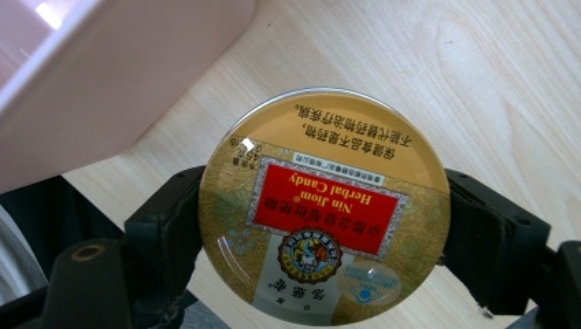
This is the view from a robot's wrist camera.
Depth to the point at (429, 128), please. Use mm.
About 200 millimeters
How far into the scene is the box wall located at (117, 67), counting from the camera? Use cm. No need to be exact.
About 10 centimeters
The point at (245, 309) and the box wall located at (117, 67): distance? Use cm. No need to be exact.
About 19 centimeters
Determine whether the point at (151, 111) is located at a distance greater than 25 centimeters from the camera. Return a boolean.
False
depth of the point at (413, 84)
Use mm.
About 195 millimeters
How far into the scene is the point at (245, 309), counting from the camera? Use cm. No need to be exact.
About 23 centimeters
